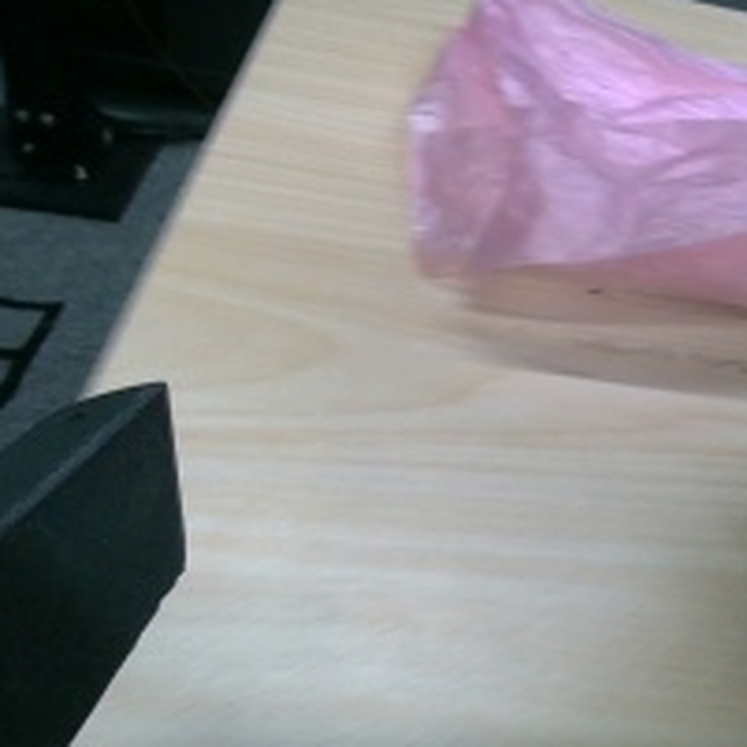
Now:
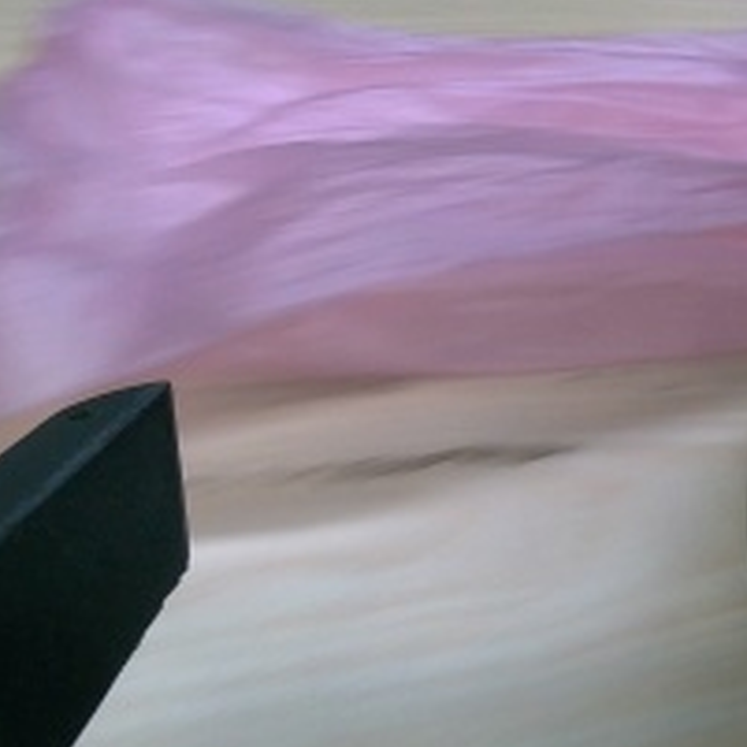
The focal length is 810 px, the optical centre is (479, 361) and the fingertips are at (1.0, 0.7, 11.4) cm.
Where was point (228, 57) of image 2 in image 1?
[603, 55]
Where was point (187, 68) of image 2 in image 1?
[574, 58]
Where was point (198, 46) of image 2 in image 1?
[582, 42]
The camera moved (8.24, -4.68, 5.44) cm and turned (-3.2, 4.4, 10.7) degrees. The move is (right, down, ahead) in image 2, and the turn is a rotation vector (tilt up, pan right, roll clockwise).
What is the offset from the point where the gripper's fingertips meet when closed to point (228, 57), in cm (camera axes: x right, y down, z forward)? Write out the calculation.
Match in image 1: (603, 55)
Lens distortion: small
Without the rotation = (603, 55) rotated by (3.2, -4.4, -10.7) degrees = (478, -8)
Disparity in x = 478 − 228 = 250 px
Pixels from centre = 478 − 479 = -1 px
Depth = (focal length × move right − pixels from centre × move ahead) ÷ disparity = (810 × 8.24 − (-1) × 5.44) ÷ 250 = (6674.4 − (-5.44)) ÷ 250 = 6679.84 ÷ 250 = 26.7 cm
Right of the camera = (x − centre x) × depth ÷ focal length = (228 − 479) × 26.7 ÷ 810 = -8.3 cm
Down from the camera = (y − centre y) × depth ÷ focal length = (57 − 361) × 26.7 ÷ 810 = -10.0 cm
Offset = (right, down, depth) − fingertips = (-8.3, -10.0, 26.7) − (1.0, 0.7, 11.4) = (-9.3, -10.7, 15.3) cm
Would closing now pinch that exact spot? no
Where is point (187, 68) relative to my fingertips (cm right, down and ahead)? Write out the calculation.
Match in image 1: (574, 58)
Lens distortion: small
Without the rotation = (574, 58) rotated by (3.2, -4.4, -10.7) degrees = (450, 0)
Disparity in x = 450 − 187 = 263 px
Pixels from centre = 450 − 479 = -29 px
Depth = (focal length × move right − pixels from centre × move ahead) ÷ disparity = (810 × 8.24 − (-29) × 5.44) ÷ 263 = (6674.4 − (-157.76)) ÷ 263 = 6832.16 ÷ 263 = 26.0 cm
Right of the camera ≈ -9.5 cm
Down from the camera ≈ -9.5 cm
Offset = (right, down, depth) − fingertips = (-9.5, -9.5, 26.0) − (1.0, 0.7, 11.4) = (-10.5, -10.2, 14.6) cm
Would closing now pinch that exact spot? no
